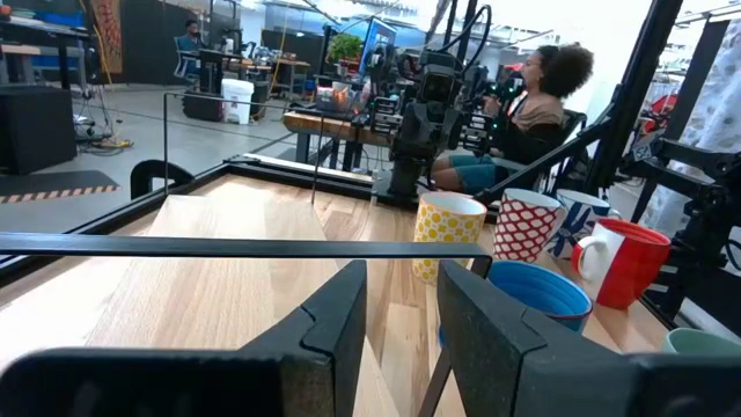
**Question:** Am I supposed to move up or down in my camera frame to point at the green mug @ (686, 341)?
**Answer:** The gripper should go down.

**Question:** what's the forward distance to the green mug @ (686, 341) from the fingertips along the gripper's pointing direction
Round it.
**Answer:** About 14 cm along the axis.

**Question:** Right or left: which way to slide the gripper toward the green mug @ (686, 341)?
**Answer:** The green mug @ (686, 341)? right.

